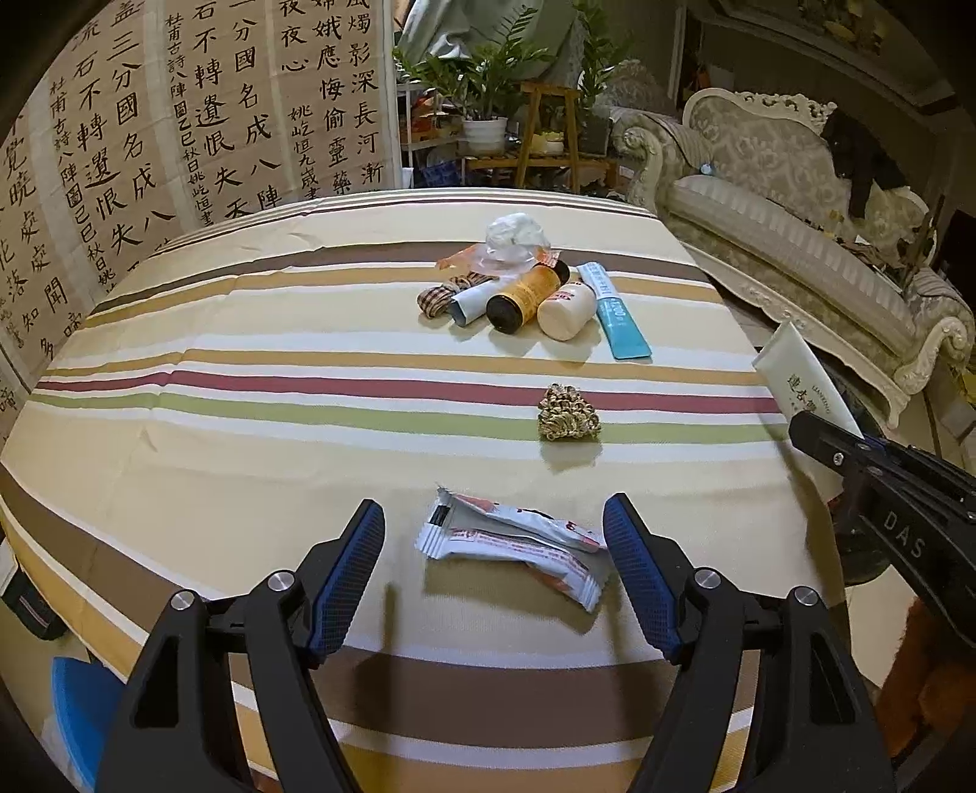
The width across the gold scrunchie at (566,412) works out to 26 mm.
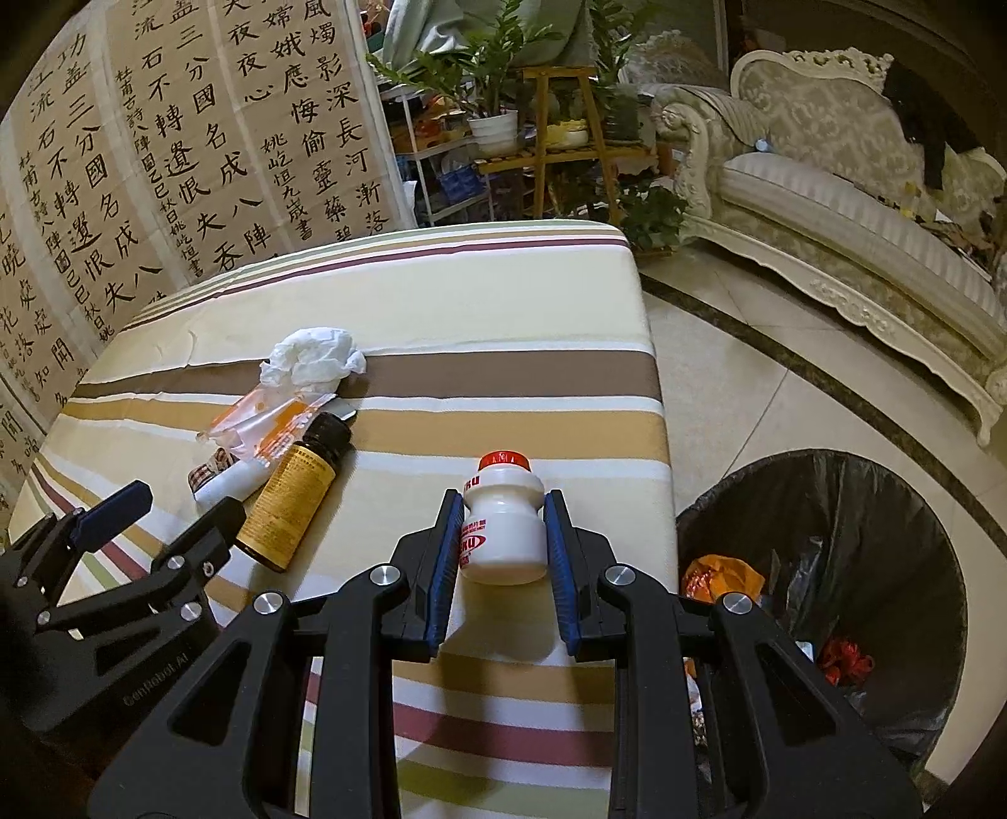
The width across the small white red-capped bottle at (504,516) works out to 22 mm.
